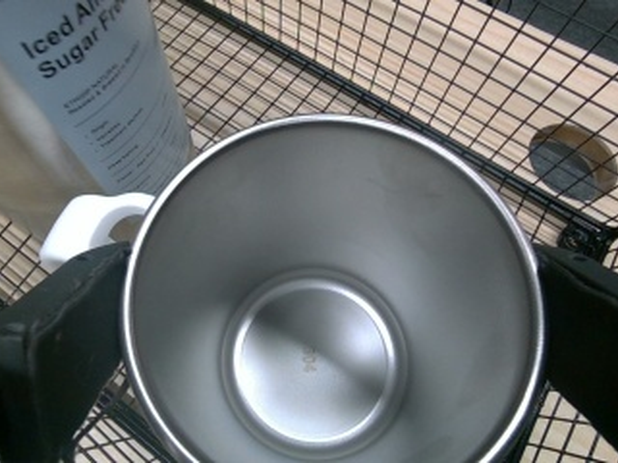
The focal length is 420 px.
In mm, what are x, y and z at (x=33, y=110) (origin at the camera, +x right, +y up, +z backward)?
(-68, 30, -100)

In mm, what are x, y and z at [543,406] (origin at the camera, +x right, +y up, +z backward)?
(105, -79, -194)

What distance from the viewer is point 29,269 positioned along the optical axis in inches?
7.69

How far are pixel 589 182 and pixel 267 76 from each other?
7.57 inches

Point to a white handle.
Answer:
[84, 226]

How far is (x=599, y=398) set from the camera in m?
0.07

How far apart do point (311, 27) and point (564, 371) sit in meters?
0.22

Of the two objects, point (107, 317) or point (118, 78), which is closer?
point (107, 317)

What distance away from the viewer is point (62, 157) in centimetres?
11.7

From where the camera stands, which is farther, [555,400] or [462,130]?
[462,130]

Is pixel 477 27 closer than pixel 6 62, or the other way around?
pixel 6 62

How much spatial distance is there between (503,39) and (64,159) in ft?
0.89

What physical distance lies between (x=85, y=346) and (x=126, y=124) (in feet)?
0.27

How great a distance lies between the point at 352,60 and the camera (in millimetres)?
259

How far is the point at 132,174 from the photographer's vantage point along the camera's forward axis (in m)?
0.14

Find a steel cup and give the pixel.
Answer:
(331, 384)

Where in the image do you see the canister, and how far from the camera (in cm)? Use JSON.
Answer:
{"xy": [80, 87], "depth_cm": 10.4}

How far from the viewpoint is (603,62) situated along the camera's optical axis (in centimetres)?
27.4

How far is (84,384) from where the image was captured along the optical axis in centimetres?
6.8

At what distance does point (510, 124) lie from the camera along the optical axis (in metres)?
0.25
